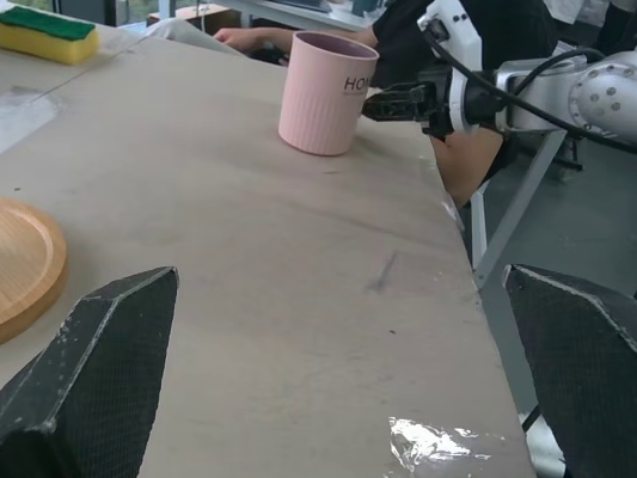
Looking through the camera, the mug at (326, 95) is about 40.2 cm away.
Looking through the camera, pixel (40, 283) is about 22.1 cm away.
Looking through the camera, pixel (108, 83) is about 48.1 cm away.
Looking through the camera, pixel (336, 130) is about 42.6 cm away.
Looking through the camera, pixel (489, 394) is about 24.6 cm away.
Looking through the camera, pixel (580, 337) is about 7.7 cm away.
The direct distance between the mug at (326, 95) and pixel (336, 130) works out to 3.6 cm.
